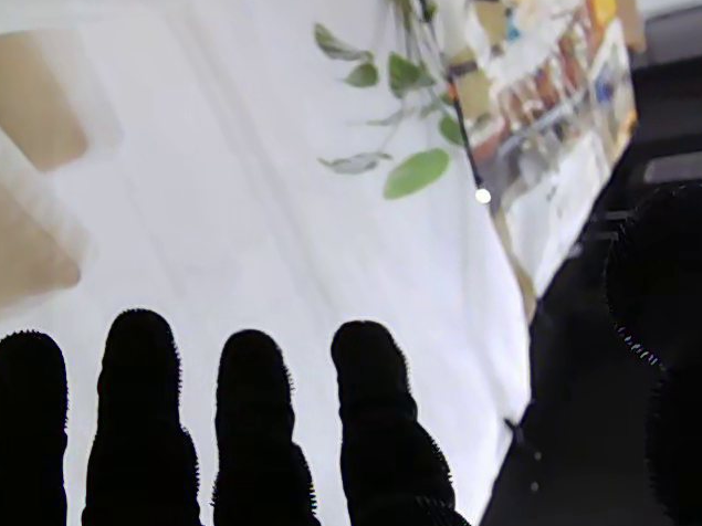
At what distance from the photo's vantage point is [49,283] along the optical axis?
0.50 meters

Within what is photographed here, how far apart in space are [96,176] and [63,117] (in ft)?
0.20

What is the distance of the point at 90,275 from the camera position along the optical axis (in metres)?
0.54

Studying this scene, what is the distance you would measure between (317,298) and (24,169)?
40.3cm

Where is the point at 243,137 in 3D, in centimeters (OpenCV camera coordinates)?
(-13.0, -15.1, 71.5)

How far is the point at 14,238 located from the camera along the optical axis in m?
0.48

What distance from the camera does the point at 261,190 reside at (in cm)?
73.0

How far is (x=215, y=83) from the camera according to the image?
27.04 inches

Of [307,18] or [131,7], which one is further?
[307,18]

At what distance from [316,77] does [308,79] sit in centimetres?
1.7

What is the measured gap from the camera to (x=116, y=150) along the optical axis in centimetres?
56.8

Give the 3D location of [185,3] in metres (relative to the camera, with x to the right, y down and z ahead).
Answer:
(-0.189, -0.294, 0.660)

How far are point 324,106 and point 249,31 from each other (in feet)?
0.51

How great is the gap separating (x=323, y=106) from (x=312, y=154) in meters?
0.08

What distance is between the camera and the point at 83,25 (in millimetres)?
550

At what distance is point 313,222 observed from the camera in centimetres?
80.2

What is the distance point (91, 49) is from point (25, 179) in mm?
152

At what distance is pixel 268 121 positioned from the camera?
75.1 cm

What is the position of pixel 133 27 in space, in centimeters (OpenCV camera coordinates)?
(-22.6, -24.5, 60.0)
